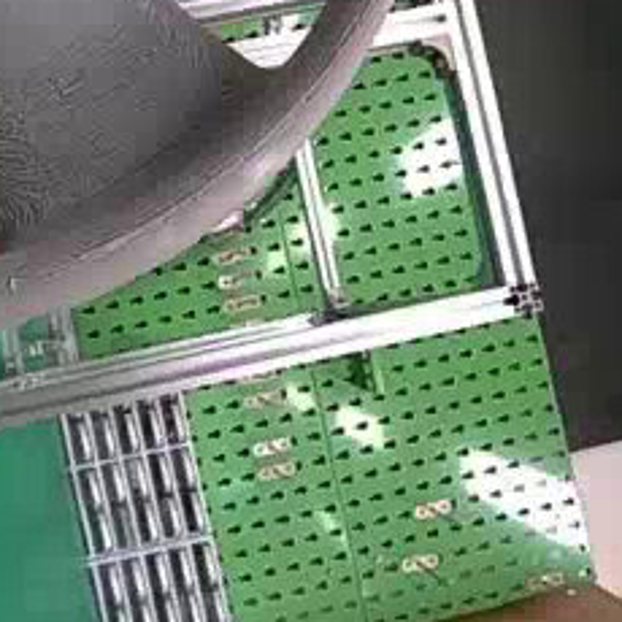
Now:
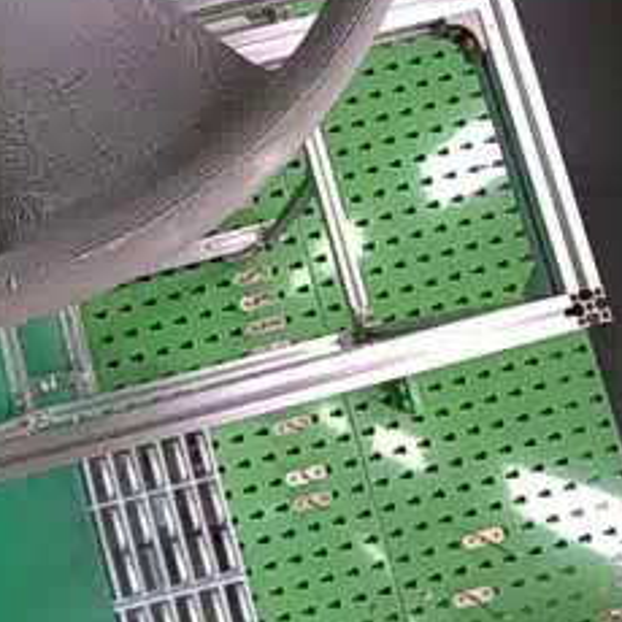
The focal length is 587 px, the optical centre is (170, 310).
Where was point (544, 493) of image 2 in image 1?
[490, 470]
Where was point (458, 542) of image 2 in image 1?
[409, 512]
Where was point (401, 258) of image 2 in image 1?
[373, 245]
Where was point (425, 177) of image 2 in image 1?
[400, 169]
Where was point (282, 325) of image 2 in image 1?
[257, 305]
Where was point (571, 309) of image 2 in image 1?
[510, 299]
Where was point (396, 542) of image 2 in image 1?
[352, 511]
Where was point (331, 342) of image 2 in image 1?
[303, 320]
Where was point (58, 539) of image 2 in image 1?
[40, 494]
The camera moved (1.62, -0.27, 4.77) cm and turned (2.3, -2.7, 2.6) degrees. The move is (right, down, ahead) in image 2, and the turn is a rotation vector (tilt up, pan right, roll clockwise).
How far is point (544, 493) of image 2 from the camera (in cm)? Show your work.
Same point in image 1: (490, 470)
Lens distortion: small
Without the rotation = (490, 470) rotated by (-2.3, 2.7, -2.6) degrees = (539, 484)
Parallax in y = 484 − 493 = -9 px, too small to triangulate
Estimated depth ≈ 112.3 cm
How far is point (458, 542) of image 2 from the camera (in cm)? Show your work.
Same point in image 1: (409, 512)
Lens distortion: small
Without the rotation = (409, 512) rotated by (-2.3, 2.7, -2.6) degrees = (456, 531)
Parallax in y = 531 − 542 = -11 px
Pixels from centre = 531 − 310 = 221 px
Depth = (focal length × move down − pixels from centre × move ahead) / parallax = (587 × (-0.27) − 221 × 4.77) / (-11) = (-158.49 − 1054.17) / (-11) = -1212.66 / (-11) = 110.2 cm
